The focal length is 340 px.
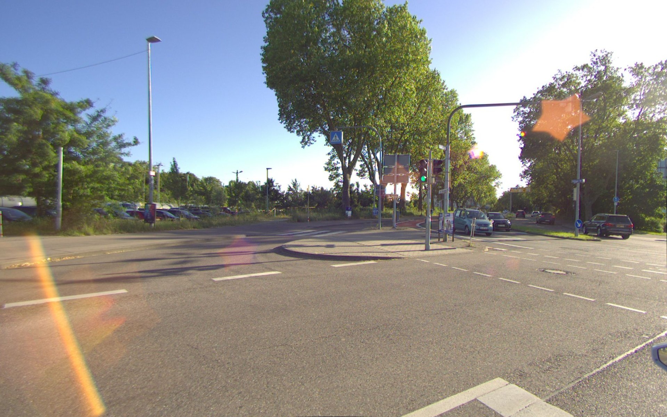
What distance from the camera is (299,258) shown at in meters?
9.49

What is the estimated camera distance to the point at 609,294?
636 centimetres

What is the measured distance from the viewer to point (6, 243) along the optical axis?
10.2 metres

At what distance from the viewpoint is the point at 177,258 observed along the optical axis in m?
9.16

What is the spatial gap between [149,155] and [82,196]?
12.0ft

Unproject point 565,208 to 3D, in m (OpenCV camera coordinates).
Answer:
(43.42, -0.49, 64.74)

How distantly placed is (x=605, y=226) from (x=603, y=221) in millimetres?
739

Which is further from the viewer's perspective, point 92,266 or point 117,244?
point 117,244

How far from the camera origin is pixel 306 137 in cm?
4142

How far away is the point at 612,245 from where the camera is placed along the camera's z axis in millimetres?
17014

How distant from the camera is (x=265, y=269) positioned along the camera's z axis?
790 cm

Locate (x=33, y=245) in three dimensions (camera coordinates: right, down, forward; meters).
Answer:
(-8.96, 0.97, 10.13)

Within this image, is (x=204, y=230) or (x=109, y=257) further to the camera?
(x=204, y=230)

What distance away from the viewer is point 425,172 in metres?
12.4

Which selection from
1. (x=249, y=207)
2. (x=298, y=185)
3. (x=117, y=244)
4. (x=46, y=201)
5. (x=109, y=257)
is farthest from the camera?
(x=298, y=185)

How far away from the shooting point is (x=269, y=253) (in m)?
10.4

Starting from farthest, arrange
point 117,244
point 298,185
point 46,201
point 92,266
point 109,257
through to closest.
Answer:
point 298,185 → point 46,201 → point 117,244 → point 109,257 → point 92,266

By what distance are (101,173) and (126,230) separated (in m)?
4.81

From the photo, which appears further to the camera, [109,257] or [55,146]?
[55,146]

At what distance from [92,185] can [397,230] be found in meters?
15.4

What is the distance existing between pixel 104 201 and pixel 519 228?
93.0 ft

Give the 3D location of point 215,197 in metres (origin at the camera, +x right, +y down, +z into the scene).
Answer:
(-13.36, -1.42, 37.78)

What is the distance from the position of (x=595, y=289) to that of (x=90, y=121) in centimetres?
2071
